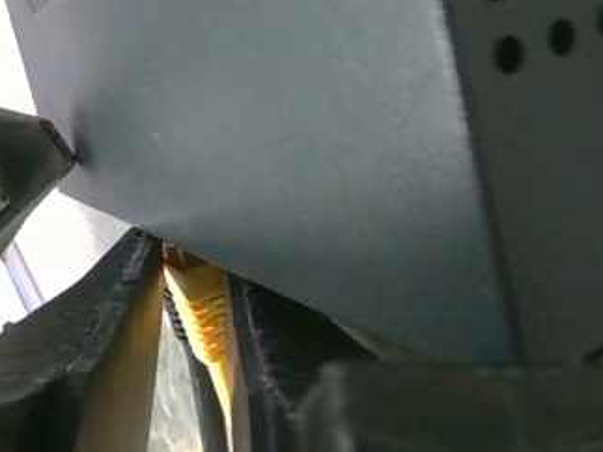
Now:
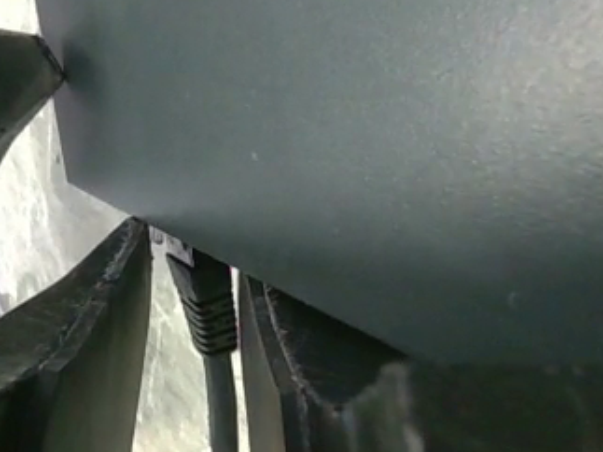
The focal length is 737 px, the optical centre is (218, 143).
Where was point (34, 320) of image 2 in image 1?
on the gripper
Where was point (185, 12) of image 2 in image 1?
[99, 9]
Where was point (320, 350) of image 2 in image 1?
on the gripper
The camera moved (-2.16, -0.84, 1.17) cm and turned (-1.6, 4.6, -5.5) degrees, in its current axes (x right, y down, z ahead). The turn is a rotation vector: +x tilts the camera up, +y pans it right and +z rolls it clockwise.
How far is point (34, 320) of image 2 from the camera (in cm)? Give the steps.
Same point in image 1: it moves with the camera, so can't triangulate
Depth ≈ 9.2 cm
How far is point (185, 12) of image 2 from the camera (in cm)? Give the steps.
Same point in image 1: (99, 9)
Lens distortion: small
Corrected for the turn = (99, 9) rotated by (1.6, -4.6, 5.5) degrees = (51, -29)
Parallax in x = 51 − 185 = -134 px
Pixels from centre = 51 − 218 = -167 px
Depth = (focal length × move right − pixels from centre × move ahead) ÷ parallax = (737 × (-2.16) − (-167) × 1.17) ÷ (-134) = (-1591.92 − (-195.39)) ÷ (-134) = -1396.53 ÷ (-134) = 10.4 cm
